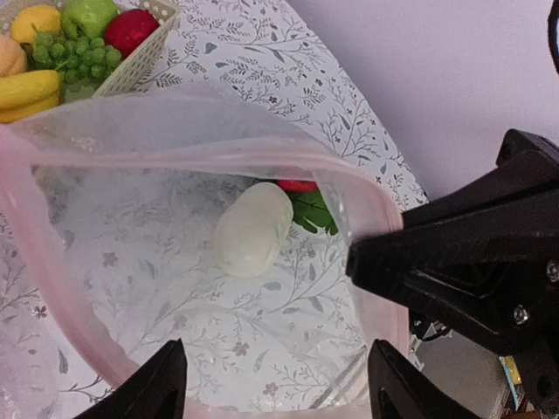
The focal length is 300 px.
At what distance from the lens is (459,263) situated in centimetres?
6.9

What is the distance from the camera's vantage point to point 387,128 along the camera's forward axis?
0.627 m

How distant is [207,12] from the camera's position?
446mm

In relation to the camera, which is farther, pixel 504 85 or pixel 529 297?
pixel 504 85

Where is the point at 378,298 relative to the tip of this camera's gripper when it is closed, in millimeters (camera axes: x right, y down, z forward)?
(35, -20, 1)

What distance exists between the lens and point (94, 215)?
0.272 m

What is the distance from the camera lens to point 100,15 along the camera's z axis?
0.897 feet

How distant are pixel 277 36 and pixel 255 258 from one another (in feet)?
1.555

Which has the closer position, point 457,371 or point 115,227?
point 115,227

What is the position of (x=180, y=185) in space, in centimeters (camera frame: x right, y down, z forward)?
(-11.1, -2.3, 33.0)

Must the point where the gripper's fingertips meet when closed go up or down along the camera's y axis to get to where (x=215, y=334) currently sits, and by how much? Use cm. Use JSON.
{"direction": "down", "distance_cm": 8.6}

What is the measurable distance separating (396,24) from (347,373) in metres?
0.629

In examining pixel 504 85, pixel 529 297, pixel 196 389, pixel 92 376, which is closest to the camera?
pixel 529 297

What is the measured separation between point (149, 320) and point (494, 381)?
80.2cm

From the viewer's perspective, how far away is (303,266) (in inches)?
14.72

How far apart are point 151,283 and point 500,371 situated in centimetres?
84.6

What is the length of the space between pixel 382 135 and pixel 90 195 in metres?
0.513

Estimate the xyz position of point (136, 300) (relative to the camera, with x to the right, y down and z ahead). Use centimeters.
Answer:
(-14.1, 9.6, 26.7)

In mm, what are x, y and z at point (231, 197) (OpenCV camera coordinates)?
(-55, -10, 357)

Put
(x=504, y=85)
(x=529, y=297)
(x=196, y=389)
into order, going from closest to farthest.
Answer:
(x=529, y=297), (x=196, y=389), (x=504, y=85)

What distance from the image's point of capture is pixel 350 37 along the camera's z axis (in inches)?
22.99

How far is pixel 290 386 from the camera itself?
12.22 inches

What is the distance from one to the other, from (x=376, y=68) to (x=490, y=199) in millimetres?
610

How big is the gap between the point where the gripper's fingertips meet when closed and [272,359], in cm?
25.2

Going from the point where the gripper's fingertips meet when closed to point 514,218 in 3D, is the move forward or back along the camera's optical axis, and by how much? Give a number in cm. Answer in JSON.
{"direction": "back", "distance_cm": 3.0}

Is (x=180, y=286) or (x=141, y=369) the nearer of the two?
(x=141, y=369)

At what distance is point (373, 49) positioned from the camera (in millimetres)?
561
